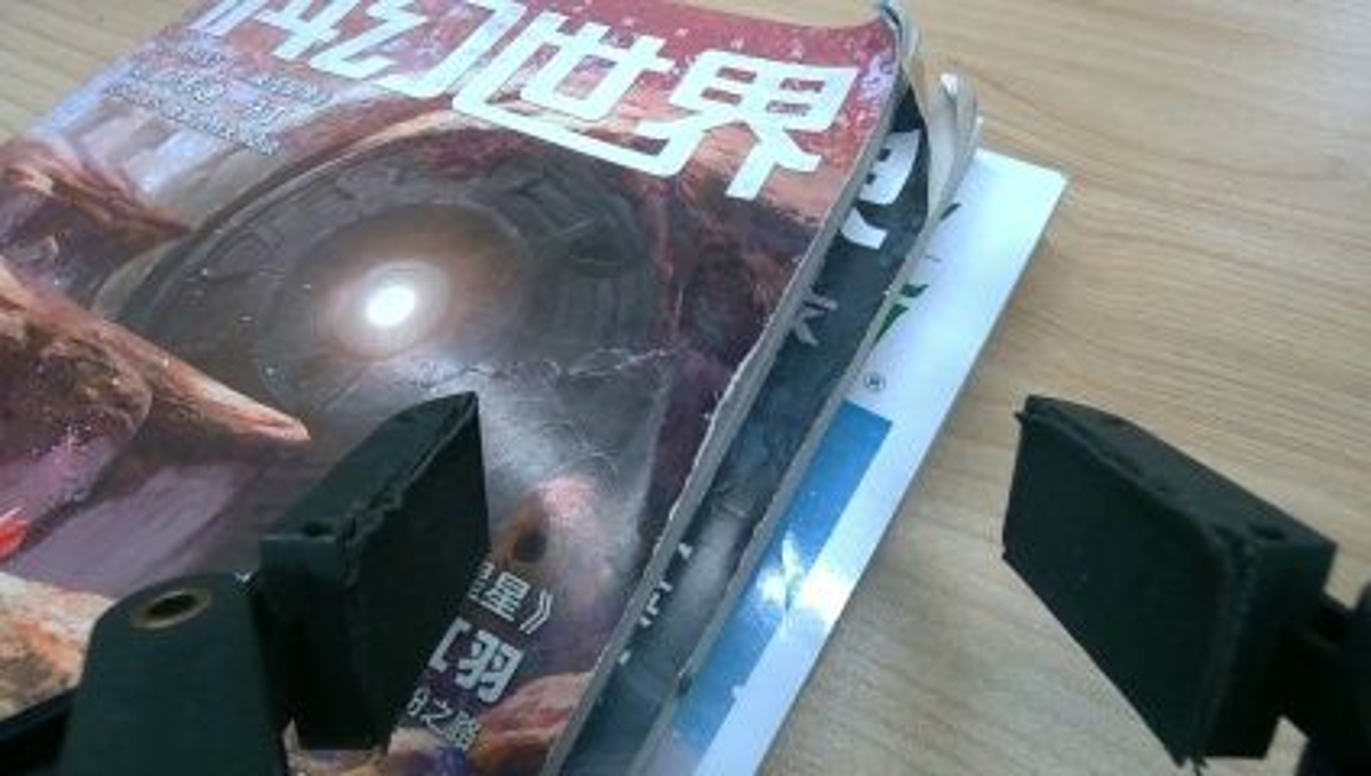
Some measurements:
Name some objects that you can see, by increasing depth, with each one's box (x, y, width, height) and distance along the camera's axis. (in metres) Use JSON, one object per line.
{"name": "white and blue booklet", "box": [637, 152, 430, 621], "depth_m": 0.104}
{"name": "science fiction magazine", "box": [0, 0, 899, 773], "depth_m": 0.139}

